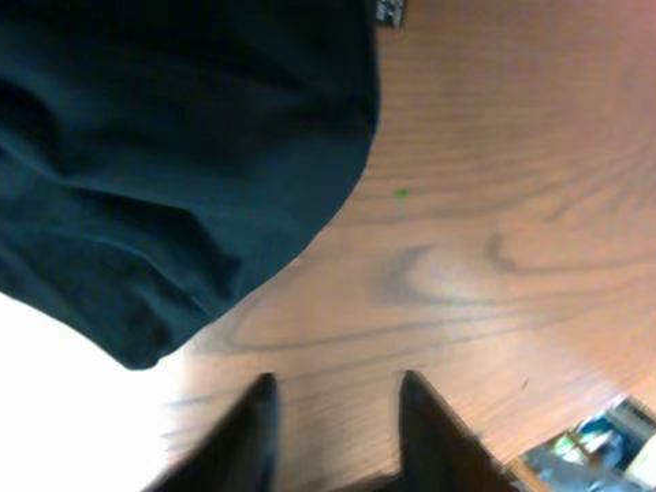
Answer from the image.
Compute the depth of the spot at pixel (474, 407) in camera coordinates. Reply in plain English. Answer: Seen from the camera, the spot at pixel (474, 407) lies at a depth of 0.352 m.
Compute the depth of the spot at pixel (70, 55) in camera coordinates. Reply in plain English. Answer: Seen from the camera, the spot at pixel (70, 55) lies at a depth of 0.132 m.
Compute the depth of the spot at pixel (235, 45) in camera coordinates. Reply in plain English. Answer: Seen from the camera, the spot at pixel (235, 45) lies at a depth of 0.152 m.
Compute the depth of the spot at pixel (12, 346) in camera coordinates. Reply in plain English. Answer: Seen from the camera, the spot at pixel (12, 346) lies at a depth of 0.163 m.
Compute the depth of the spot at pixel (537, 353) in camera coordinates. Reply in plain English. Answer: Seen from the camera, the spot at pixel (537, 353) lies at a depth of 0.364 m.
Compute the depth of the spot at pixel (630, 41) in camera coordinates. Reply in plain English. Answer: Seen from the camera, the spot at pixel (630, 41) lies at a depth of 0.253 m.
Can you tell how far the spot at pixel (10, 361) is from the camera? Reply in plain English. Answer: The distance between the camera and the spot at pixel (10, 361) comes out to 0.165 m.
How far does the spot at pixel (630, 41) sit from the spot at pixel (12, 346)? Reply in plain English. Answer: The spot at pixel (12, 346) and the spot at pixel (630, 41) sit about 0.344 m from each other.
